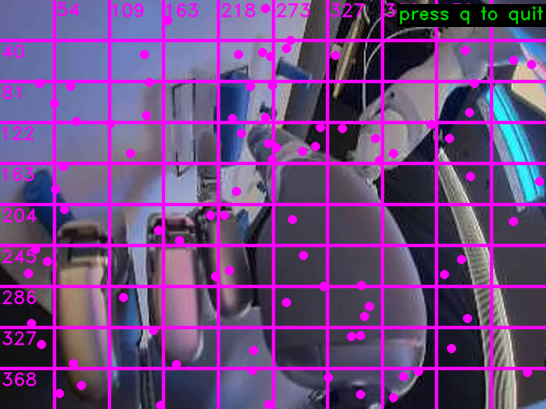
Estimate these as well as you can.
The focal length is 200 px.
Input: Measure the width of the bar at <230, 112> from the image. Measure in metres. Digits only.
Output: 0.025
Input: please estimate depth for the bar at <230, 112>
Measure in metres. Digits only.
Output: 0.141
